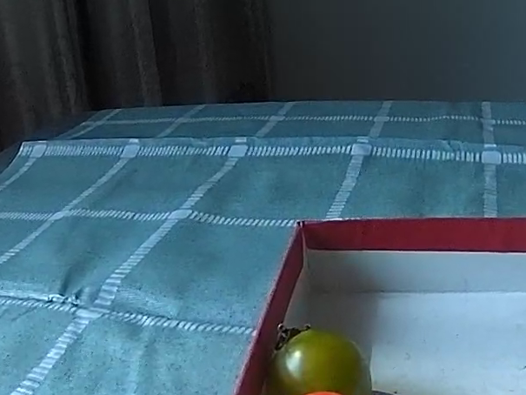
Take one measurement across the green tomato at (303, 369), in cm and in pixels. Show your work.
Real size ≈ 3.1 cm
Edge pixels: (268, 371), (368, 368)
Size in pixels = √((368 - 268)² + (371 - 368)²) = 100 px
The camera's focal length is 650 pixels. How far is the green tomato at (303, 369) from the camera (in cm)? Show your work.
Depth = focal length × real size / size in pixels = 650 × 3.1 / 100 = 20.1 cm
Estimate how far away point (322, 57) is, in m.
1.23
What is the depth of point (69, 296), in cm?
30.0
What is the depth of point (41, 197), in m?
0.43
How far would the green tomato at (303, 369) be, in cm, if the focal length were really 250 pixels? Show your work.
Depth = focal length × real size / size in pixels = 250 × 3.1 / 100 = 7.8 cm
